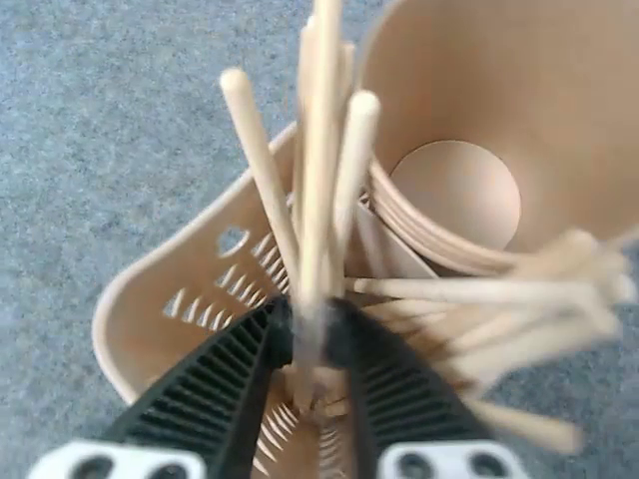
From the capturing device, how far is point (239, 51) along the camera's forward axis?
0.343 m

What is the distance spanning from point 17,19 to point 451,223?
15.08 inches

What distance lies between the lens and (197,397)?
0.090m

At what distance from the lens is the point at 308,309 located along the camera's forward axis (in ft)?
0.429

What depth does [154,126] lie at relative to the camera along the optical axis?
33.1cm

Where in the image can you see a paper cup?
[469, 190]

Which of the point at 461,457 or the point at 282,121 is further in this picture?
the point at 282,121

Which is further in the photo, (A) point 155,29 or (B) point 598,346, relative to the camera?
(A) point 155,29

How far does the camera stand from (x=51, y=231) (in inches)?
12.31

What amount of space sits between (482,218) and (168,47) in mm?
262

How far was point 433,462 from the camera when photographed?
0.242 feet

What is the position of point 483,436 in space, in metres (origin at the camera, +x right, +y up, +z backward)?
(0.031, -0.037, -0.084)

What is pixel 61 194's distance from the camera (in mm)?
322

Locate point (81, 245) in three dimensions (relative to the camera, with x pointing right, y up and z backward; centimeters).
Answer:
(-15.7, -0.7, -30.6)

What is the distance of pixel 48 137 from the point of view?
33.8cm

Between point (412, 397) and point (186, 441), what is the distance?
0.147 feet

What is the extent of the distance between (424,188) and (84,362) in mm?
232

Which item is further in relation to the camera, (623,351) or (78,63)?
(78,63)
